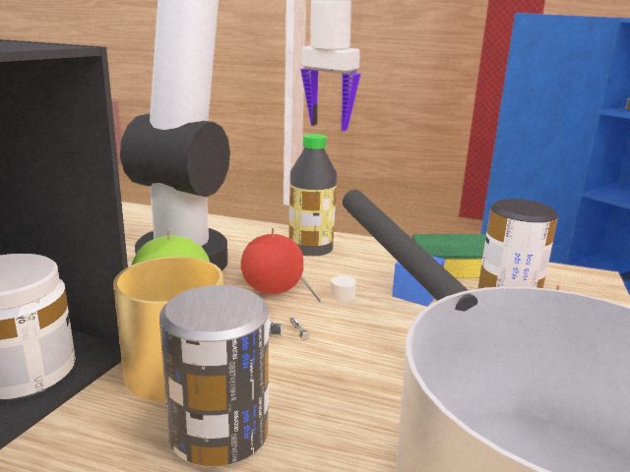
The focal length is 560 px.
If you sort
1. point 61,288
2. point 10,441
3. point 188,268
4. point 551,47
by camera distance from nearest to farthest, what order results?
point 10,441 → point 61,288 → point 188,268 → point 551,47

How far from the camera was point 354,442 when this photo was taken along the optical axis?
418 mm

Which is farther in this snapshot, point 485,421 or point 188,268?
point 188,268

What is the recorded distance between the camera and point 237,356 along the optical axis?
358 millimetres

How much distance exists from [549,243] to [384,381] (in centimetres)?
22.5

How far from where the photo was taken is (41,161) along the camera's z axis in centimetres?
48.1

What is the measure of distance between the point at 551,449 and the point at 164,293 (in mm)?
345

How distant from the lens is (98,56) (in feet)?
1.37

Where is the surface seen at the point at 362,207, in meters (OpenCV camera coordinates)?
(0.043, -0.025, 0.503)

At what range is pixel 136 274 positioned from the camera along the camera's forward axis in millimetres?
484

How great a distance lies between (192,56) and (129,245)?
0.28m

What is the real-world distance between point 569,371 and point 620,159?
154.8cm

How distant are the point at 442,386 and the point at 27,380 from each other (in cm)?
32.2

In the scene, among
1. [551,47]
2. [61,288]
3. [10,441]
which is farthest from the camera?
[551,47]

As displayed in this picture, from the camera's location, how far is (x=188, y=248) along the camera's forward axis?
57.0cm

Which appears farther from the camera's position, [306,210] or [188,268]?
[306,210]

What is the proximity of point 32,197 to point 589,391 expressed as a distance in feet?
1.62

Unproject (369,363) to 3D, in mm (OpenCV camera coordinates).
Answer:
(51, 118, 515)

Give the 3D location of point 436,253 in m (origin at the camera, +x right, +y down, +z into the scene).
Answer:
(0.149, 0.021, 0.679)

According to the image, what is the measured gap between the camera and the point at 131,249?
740 millimetres

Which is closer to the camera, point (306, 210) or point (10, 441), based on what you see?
point (10, 441)

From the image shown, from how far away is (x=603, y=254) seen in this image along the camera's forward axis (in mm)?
1831

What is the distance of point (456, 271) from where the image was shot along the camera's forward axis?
685 mm
